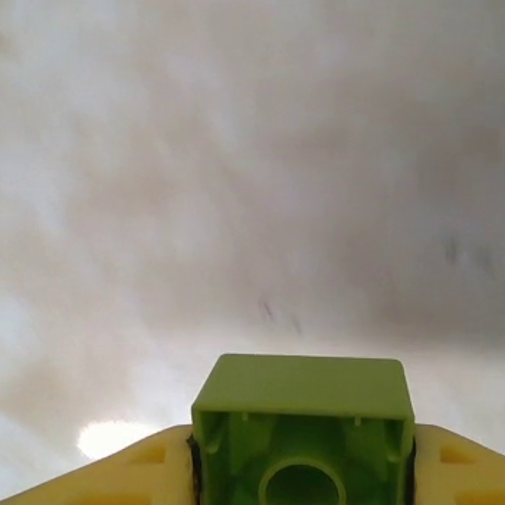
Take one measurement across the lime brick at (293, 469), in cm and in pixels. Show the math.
Actual size ≈ 2.9 cm
Edge pixels: (200, 469), (407, 469)
Apparent size = 407 - 200 = 207 px
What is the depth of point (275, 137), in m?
0.15
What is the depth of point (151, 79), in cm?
15.5
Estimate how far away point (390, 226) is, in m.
0.15
